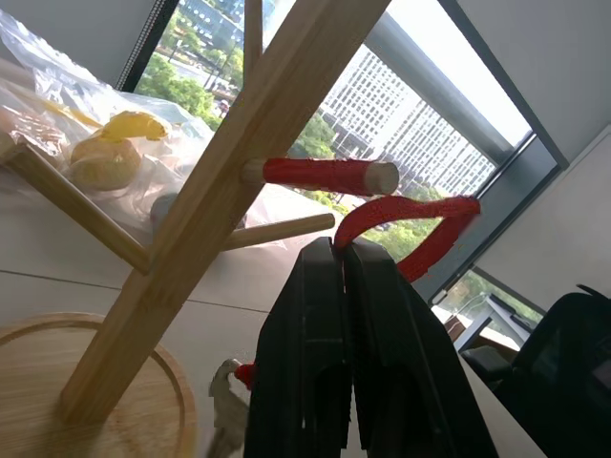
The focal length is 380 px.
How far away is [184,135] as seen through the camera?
418mm

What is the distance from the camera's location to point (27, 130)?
1.060 feet

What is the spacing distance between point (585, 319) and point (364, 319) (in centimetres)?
105.8

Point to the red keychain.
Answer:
[421,229]

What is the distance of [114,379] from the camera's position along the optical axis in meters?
0.186

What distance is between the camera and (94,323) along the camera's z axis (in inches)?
9.29

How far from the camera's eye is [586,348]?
2.807 ft

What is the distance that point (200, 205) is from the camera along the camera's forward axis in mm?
149

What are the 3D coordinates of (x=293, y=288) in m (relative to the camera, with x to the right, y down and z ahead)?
(-0.002, 0.011, 0.073)

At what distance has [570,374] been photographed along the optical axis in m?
0.859

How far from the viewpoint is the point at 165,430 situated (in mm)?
207

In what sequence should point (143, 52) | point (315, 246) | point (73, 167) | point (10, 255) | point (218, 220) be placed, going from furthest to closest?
point (143, 52), point (73, 167), point (10, 255), point (218, 220), point (315, 246)

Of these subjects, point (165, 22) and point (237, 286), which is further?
point (165, 22)

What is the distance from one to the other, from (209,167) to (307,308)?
0.099 meters

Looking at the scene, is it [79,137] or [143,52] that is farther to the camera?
[143,52]

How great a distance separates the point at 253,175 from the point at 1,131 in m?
0.299

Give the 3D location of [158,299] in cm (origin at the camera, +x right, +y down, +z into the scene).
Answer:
(-6.6, 3.0, 16.7)

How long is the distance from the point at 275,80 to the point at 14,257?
9.28 inches
